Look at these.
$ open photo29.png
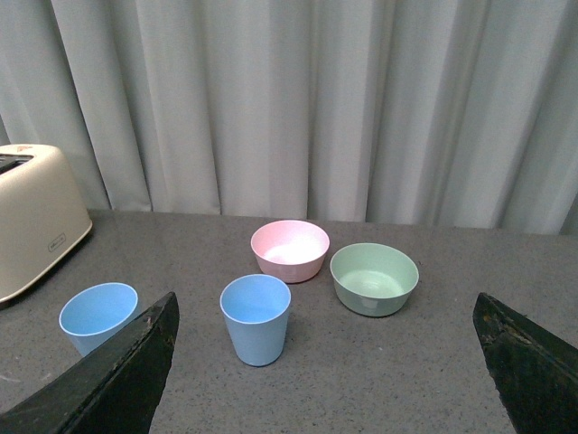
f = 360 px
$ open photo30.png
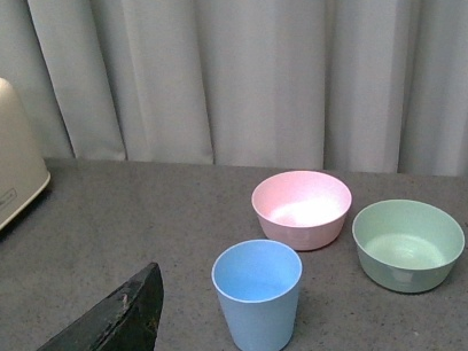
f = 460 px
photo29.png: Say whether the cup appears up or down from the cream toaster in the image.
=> down
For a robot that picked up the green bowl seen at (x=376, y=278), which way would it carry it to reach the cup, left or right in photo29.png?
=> left
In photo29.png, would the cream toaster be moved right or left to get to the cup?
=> right
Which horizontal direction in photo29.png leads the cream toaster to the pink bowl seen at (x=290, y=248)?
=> right
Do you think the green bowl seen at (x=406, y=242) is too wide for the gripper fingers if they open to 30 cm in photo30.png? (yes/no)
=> no
